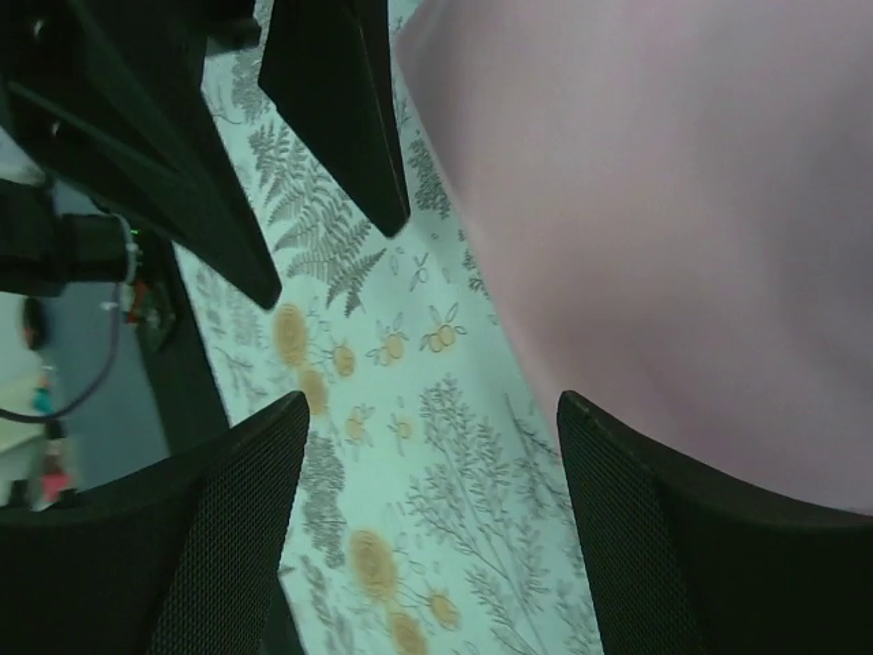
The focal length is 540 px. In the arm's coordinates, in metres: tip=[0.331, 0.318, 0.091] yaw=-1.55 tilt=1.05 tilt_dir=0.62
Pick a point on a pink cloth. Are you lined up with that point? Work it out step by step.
Pink cloth: pixel (656, 164)
Where the gripper would land if lowered vertically: (575, 374)
Error right in the image ≈ 0.030 m
Error up in the image ≈ 0.072 m
Image right, in the arm's axes = (cos(yaw), sin(yaw)) = (cos(-1.55), sin(-1.55)) = (0.021, -1.000)
Image up, in the arm's axes = (-sin(yaw), cos(yaw)) = (1.000, 0.021)
Move = error right × image right + error up × image up = 0.030 × (0.021, -1.000) + 0.072 × (1.000, 0.021) = (0.073, -0.028) m
New position = tip + move = (0.331, 0.318) + (0.073, -0.028) = (0.404, 0.290) m
Distance to move = √(0.073² + (-0.028)²) = 0.078 m
Lined up (within 0.02 m)? 0.078 ≥ 0.02, so no
